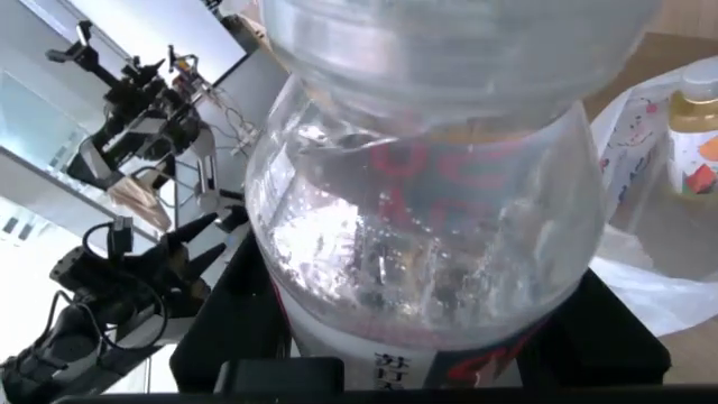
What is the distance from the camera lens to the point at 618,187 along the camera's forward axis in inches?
18.60
